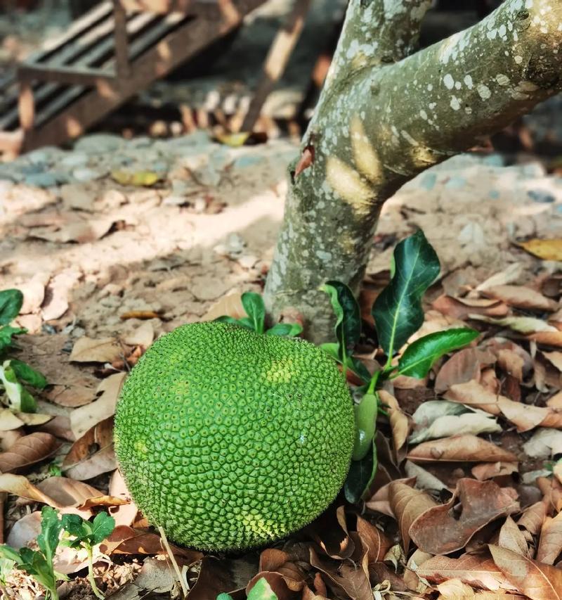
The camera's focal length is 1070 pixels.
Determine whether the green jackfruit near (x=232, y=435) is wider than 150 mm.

yep

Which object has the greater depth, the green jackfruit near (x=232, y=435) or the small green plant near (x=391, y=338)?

the small green plant

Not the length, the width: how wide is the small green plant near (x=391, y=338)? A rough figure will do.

148 mm

